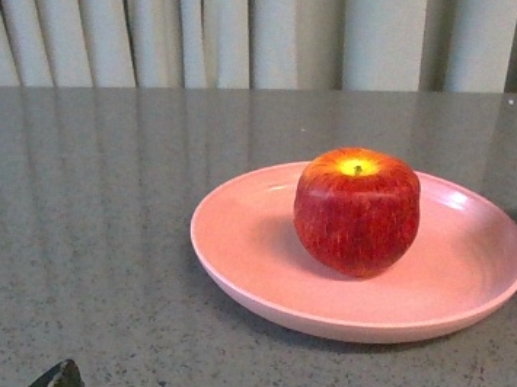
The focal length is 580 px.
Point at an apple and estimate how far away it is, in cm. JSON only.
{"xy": [356, 213], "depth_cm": 30.4}
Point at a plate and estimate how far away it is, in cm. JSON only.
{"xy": [243, 245], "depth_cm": 36.3}
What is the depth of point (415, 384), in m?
0.264
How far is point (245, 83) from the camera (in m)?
0.720
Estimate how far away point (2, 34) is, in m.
0.681
